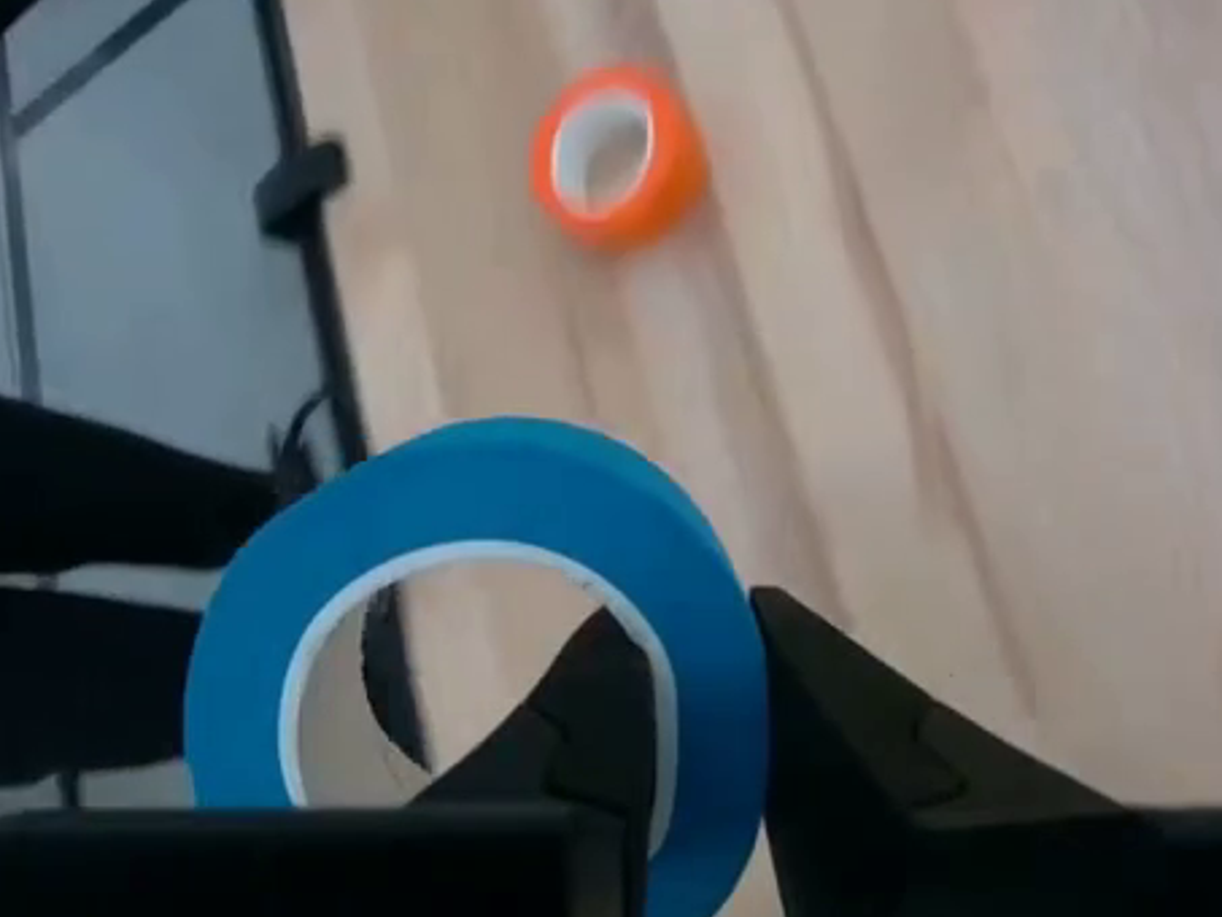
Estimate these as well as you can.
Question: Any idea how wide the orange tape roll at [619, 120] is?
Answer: 0.060 meters

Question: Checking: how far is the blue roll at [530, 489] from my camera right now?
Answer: 0.089 meters

